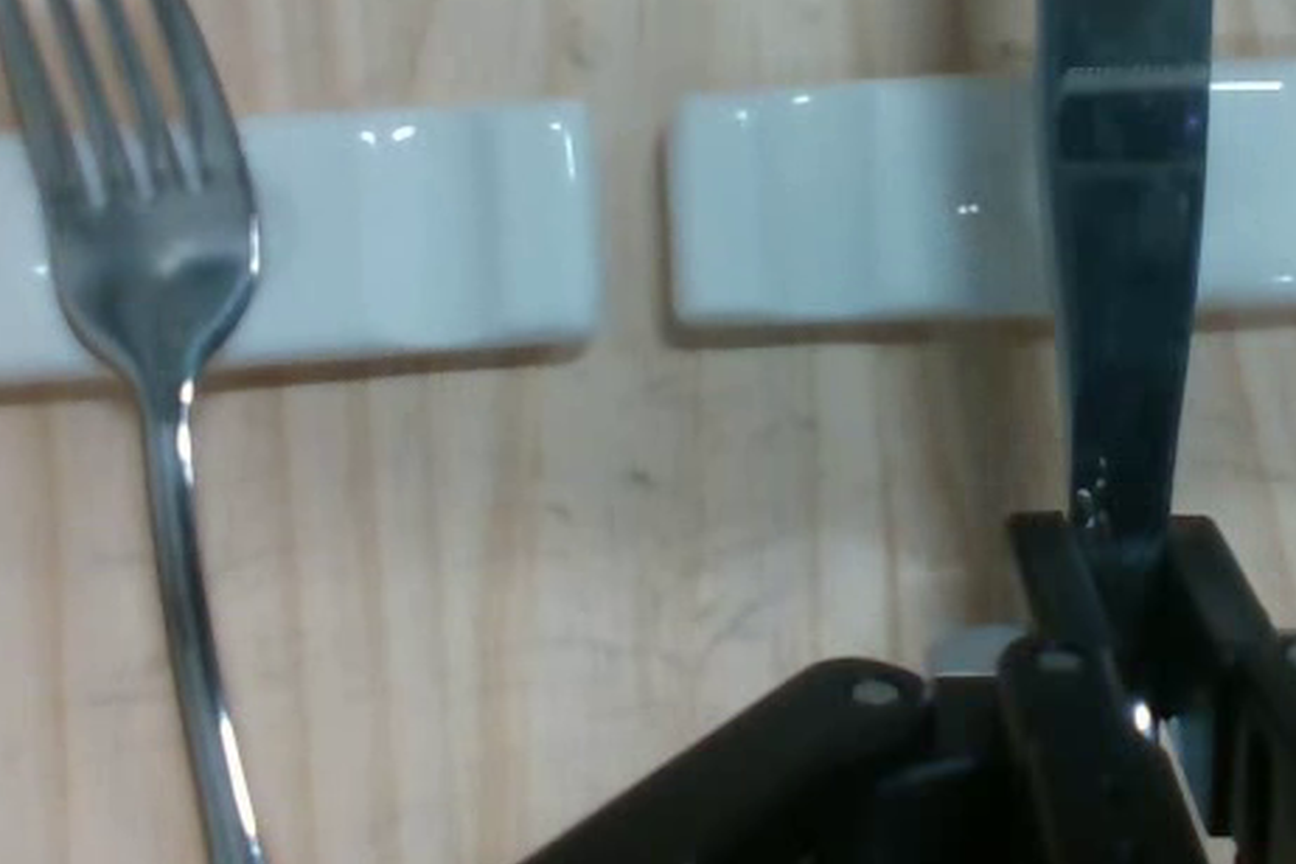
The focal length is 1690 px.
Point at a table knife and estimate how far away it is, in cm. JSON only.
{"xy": [1131, 54], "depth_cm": 16.8}
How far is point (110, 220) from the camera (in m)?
0.218
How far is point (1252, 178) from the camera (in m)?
0.225
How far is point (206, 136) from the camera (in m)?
0.219
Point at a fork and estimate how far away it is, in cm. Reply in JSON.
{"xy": [141, 279], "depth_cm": 21.8}
